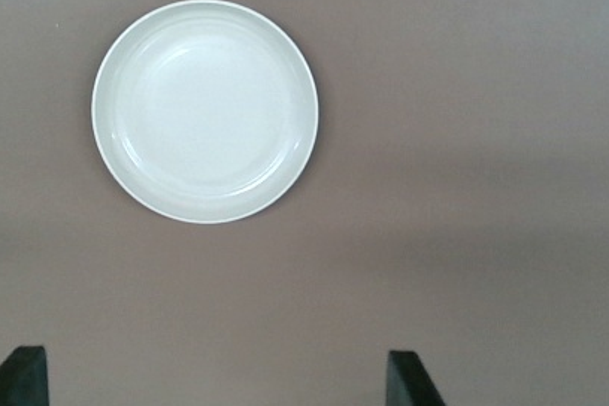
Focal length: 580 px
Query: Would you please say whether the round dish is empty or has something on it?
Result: It is empty.
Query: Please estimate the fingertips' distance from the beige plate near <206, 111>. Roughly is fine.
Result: approx. 38 centimeters
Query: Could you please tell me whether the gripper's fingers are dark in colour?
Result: Yes, they are dark.
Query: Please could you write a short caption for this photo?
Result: White plate on a brownish surface
